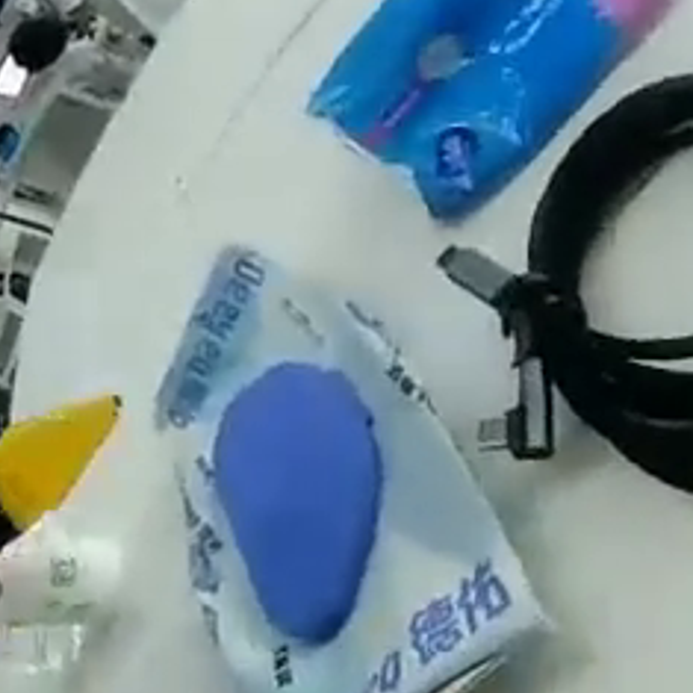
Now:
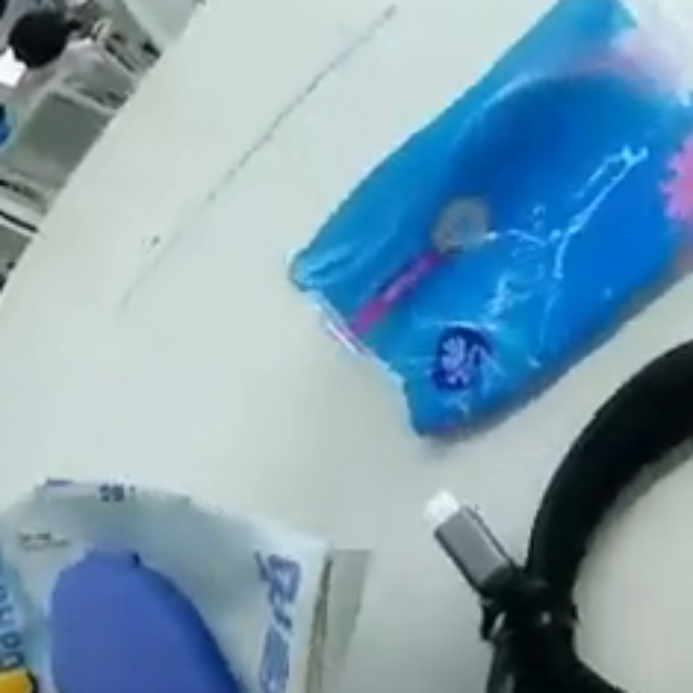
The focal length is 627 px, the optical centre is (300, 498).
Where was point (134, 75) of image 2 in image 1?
[135, 63]
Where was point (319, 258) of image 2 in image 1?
[331, 92]
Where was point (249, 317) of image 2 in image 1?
[278, 198]
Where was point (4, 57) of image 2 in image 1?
[4, 67]
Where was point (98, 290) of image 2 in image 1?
[133, 234]
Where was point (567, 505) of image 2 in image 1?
[558, 219]
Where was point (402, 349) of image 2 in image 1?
[410, 154]
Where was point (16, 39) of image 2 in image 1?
[15, 46]
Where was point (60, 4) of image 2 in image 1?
[52, 11]
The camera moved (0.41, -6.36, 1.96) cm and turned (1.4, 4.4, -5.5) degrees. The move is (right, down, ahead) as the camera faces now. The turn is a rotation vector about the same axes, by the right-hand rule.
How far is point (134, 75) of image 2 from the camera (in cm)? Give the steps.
Same point in image 1: (135, 63)
Lens distortion: too large to triangulate
Depth by eye ≈ 182.2 cm
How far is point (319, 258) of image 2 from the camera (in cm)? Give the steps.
Same point in image 1: (331, 92)
Lens distortion: too large to triangulate
Depth by eye ≈ 16.6 cm
